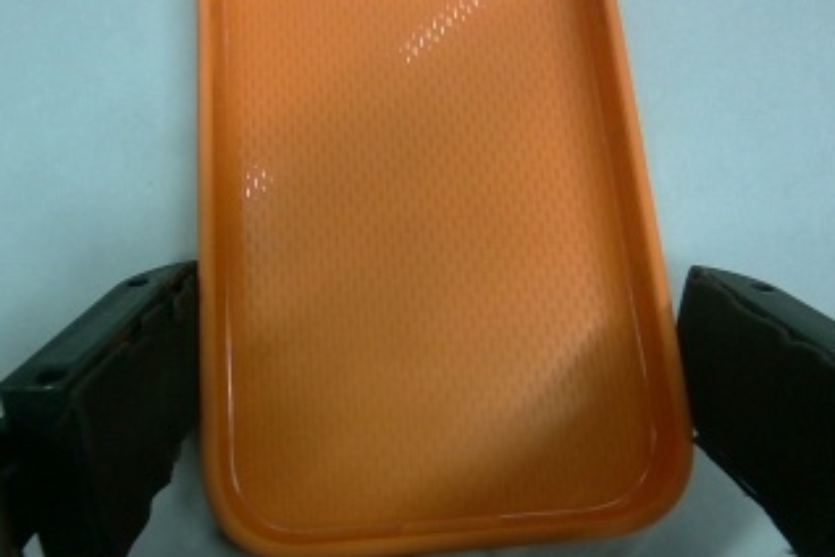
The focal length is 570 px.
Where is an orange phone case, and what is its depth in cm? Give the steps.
Pixel: (445, 411)
Opposite edges: (203, 262), (660, 256)
Apparent size = √((660 − 203)² + (262 − 256)²) = 457 px
Actual size ≈ 7.1 cm
Distance from the camera = focal length × actual size / apparent size = 570 × 7.1 / 457 = 8.9 cm
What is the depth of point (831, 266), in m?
0.103
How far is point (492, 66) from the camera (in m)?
0.099
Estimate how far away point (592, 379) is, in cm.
8.9
